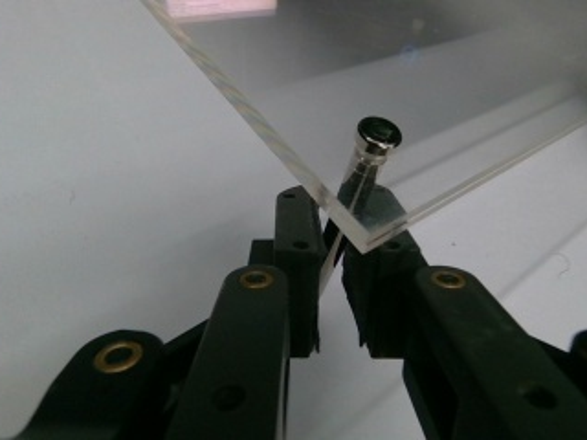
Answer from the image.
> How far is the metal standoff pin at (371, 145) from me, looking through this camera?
Looks like 60 mm.
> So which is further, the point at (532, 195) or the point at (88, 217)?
It would be the point at (532, 195).
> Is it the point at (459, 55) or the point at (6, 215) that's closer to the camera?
Closer: the point at (6, 215)
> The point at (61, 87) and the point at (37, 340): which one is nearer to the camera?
It's the point at (37, 340).
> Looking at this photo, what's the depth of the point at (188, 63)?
I'd estimate 157 mm.
